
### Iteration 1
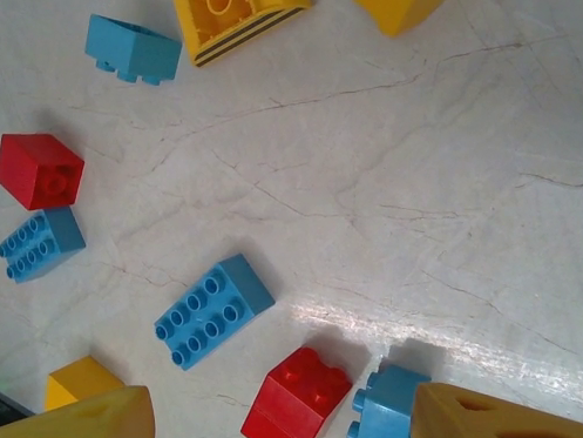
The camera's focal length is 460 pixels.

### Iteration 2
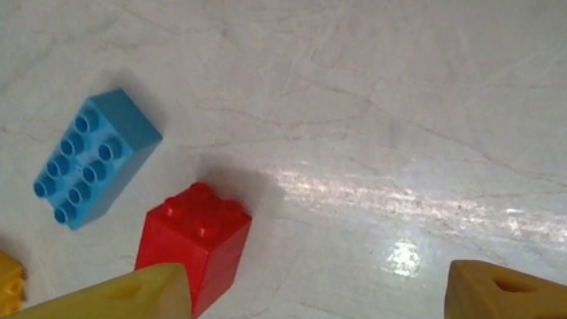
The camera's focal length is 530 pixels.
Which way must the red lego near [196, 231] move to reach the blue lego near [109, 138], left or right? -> Left.
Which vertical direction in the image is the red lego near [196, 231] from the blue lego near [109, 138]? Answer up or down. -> Down.
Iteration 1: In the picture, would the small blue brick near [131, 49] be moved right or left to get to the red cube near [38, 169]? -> Left.
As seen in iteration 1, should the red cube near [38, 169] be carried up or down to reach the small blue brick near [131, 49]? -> Up.
